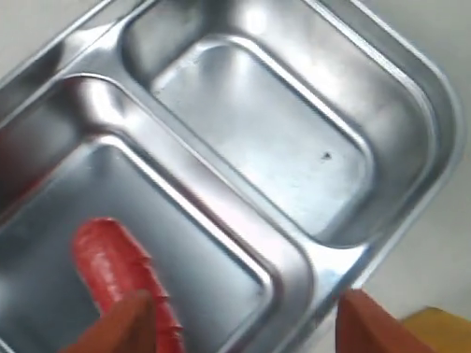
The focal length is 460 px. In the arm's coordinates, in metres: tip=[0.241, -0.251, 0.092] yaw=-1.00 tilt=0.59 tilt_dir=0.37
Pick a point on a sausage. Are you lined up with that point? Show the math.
Sausage: at (106, 261)
Going straight down, the gripper lands at: (216, 317)
Offset right in the picture ≈ -0.050 m
Offset up in the picture ≈ 0.024 m
Picture right, in the arm's axes = (cos(yaw), sin(yaw)) = (cos(-1.00), sin(-1.00)) = (0.540, -0.841)
Picture up, in the arm's axes = (-sin(yaw), cos(yaw)) = (0.841, 0.540)
Move = offset right × picture right + offset up × picture up = -0.050 × (0.540, -0.841) + 0.024 × (0.841, 0.540) = (-0.007, 0.055) m
Goal = tip + move = (0.241, -0.251) + (-0.007, 0.055) = (0.234, -0.196) m
Distance to move = √((-0.007)² + 0.055²) = 0.055 m
Lined up (within 0.02 m)? 0.055 ≥ 0.02, so no
